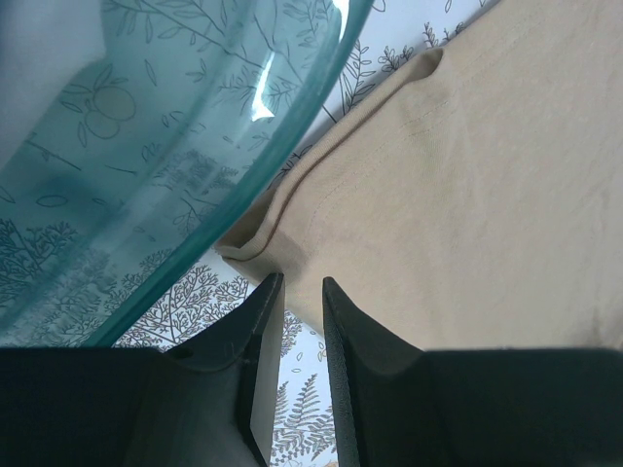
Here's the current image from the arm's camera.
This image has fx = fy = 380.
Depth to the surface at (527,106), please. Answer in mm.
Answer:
Somewhere near 192 mm.
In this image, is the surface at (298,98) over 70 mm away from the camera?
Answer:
Yes.
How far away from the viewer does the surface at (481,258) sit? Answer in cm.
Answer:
Roughly 24.8 cm from the viewpoint.
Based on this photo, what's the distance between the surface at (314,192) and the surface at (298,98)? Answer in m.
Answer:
Looks like 0.038 m.
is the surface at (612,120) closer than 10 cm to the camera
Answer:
No.
